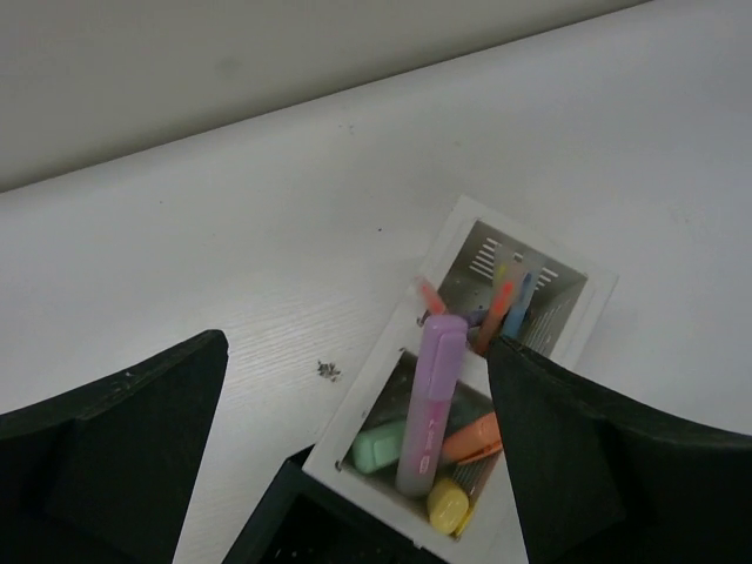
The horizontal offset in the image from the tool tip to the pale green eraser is one centimetre to the right.
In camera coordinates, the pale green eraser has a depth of twenty-six centimetres.
